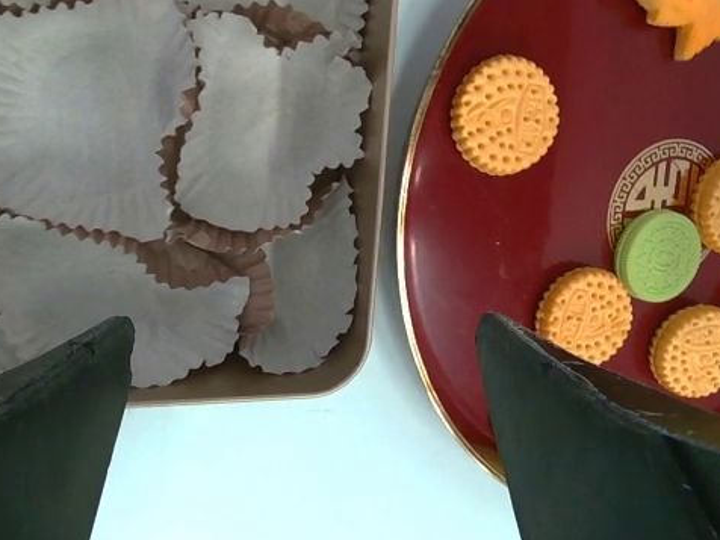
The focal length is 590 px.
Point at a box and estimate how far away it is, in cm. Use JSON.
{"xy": [230, 381], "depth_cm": 21.1}
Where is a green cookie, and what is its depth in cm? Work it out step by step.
Pixel: (660, 247)
Edge pixels: (658, 211), (658, 301)
Size in the image = 301 - 211 = 90 px
Physical size ~ 4.4 cm
Depth = focal length * physical size / size in the image = 590 * 4.4 / 90 = 28.8 cm
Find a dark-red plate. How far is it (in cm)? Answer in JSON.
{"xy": [484, 239], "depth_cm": 26.3}
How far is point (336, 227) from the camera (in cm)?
22.3
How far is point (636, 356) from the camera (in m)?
0.295
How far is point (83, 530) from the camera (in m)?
0.118
